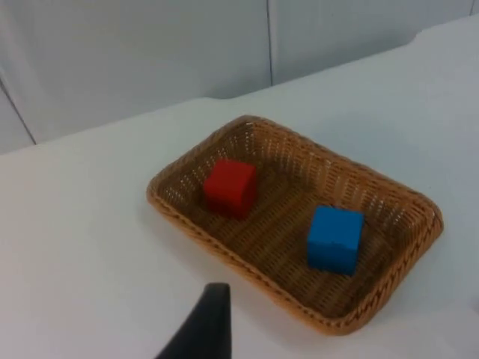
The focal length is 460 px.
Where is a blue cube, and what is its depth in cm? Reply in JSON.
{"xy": [334, 232], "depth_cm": 47.2}
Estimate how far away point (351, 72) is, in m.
0.774
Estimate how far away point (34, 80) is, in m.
0.645
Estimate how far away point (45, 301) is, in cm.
52.0
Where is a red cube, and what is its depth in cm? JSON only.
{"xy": [230, 186], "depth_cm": 53.3}
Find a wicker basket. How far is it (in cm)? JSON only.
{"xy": [301, 176], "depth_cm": 58.6}
